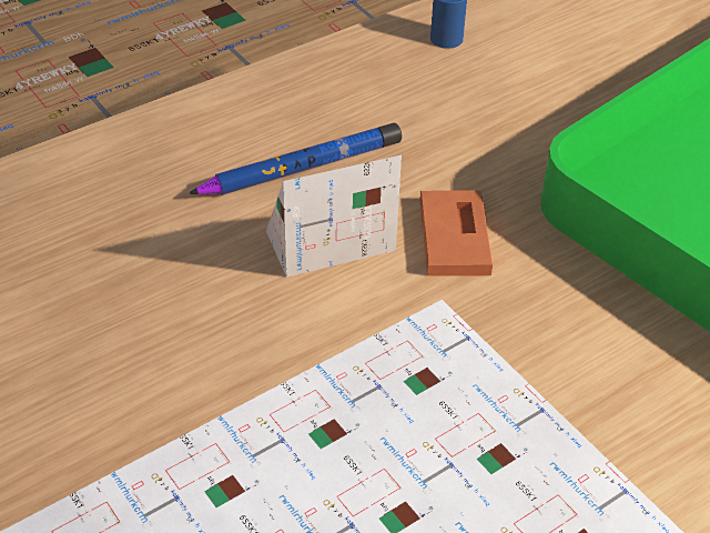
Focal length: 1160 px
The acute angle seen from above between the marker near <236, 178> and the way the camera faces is 63 deg.
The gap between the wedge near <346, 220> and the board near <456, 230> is 1.7 centimetres.
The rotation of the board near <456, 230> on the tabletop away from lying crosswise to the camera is 88 deg.
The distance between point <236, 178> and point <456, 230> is 13.9 centimetres.
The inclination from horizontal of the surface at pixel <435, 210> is 0 deg.
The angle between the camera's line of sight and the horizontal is 45 deg.
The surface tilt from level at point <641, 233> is 90 deg.
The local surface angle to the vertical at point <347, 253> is 0 deg.
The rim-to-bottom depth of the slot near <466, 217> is 0.5 centimetres.
